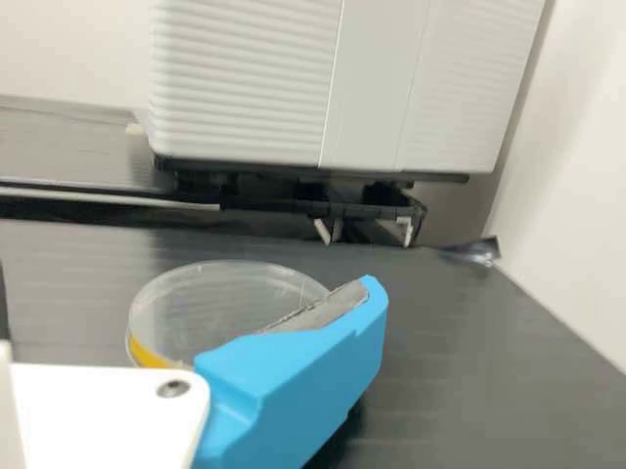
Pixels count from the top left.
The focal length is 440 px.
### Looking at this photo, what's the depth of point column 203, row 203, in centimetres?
39.0

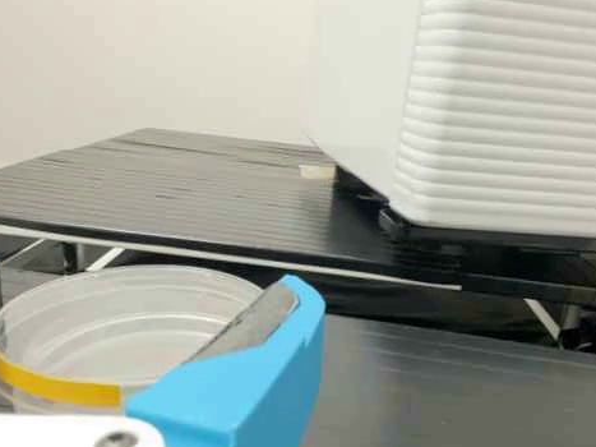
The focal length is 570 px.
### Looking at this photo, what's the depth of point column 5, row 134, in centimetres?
105.4

